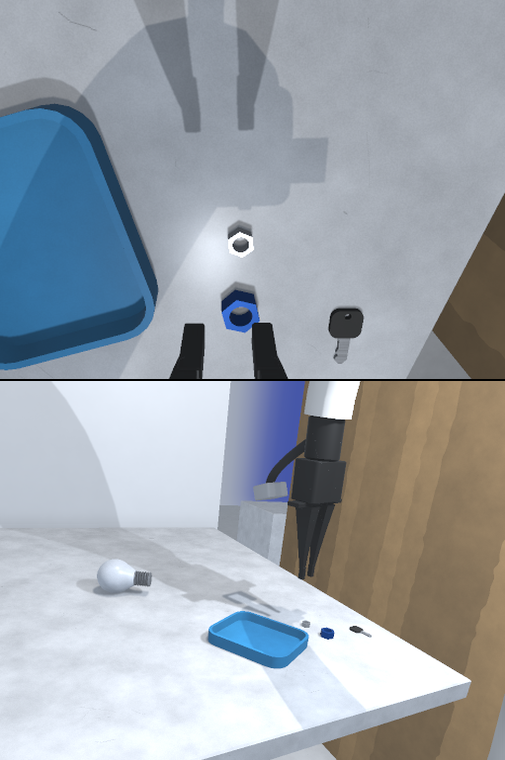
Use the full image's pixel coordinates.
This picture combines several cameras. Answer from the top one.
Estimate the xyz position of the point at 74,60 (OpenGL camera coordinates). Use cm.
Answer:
(-8.1, 5.9, -17.1)

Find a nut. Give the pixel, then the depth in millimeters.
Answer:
(241, 249), 207 millimeters

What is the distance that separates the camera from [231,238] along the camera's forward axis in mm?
201

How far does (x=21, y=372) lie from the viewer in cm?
22.3

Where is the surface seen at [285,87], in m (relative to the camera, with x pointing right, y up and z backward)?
(0.015, 0.048, -0.185)

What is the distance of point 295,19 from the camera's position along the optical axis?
6.92 inches

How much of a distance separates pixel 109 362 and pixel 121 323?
0.04 metres

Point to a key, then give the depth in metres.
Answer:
(345, 330), 0.233 metres

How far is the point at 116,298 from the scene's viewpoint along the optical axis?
0.688 ft

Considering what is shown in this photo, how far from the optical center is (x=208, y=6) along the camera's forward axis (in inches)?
6.68

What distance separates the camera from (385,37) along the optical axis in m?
0.18

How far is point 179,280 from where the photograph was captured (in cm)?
21.4

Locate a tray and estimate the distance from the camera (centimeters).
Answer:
[22, 236], 19.2 centimeters

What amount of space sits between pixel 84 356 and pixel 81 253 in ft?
0.23

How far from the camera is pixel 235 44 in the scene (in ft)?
0.58
